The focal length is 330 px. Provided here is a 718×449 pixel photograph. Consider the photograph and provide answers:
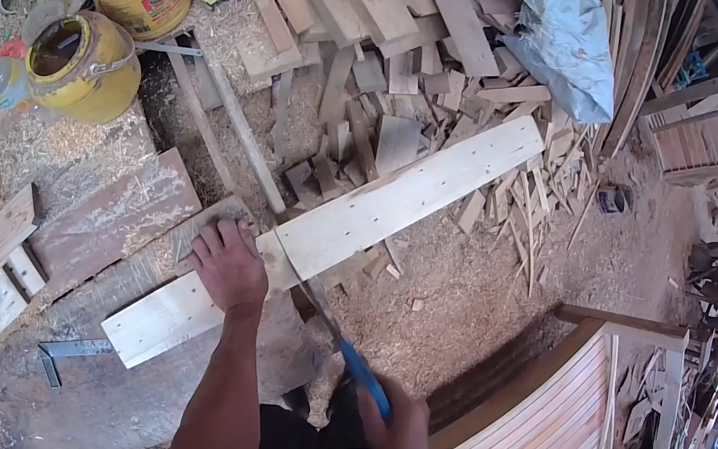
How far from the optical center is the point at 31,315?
0.387 metres

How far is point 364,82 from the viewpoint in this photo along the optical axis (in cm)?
91.7

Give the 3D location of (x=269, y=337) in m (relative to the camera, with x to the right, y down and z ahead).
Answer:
(-0.152, 0.194, 0.535)

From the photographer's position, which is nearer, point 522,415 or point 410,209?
point 410,209

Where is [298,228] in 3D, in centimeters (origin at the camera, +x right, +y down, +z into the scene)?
(-9.6, 0.6, 52.6)

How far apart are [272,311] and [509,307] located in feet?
4.374

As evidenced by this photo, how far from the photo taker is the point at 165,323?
0.456 metres

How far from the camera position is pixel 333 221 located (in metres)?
0.542

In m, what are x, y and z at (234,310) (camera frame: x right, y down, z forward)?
(-0.177, 0.122, 0.442)

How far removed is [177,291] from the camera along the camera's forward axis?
1.514 feet

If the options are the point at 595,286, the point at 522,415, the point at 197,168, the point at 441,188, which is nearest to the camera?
the point at 441,188

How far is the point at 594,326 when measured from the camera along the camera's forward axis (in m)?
1.247

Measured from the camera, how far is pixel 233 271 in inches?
17.75

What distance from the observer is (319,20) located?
605mm

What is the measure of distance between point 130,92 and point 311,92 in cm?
61.8

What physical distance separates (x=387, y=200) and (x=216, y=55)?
413mm

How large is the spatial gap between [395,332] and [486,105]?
0.934 m

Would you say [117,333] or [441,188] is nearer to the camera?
[117,333]

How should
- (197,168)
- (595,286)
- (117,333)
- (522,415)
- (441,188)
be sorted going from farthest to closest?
(595,286) → (522,415) → (197,168) → (441,188) → (117,333)

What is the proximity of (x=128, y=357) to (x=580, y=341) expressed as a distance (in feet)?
5.623

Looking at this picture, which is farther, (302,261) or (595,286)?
(595,286)

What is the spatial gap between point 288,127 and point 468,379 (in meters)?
1.389

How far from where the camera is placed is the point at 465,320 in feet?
4.659
